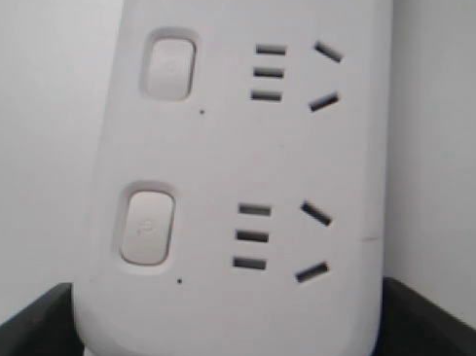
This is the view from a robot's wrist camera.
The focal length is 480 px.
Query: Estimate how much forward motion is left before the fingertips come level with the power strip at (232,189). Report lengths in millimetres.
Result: 6 millimetres
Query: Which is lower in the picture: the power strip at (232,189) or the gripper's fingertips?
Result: the gripper's fingertips
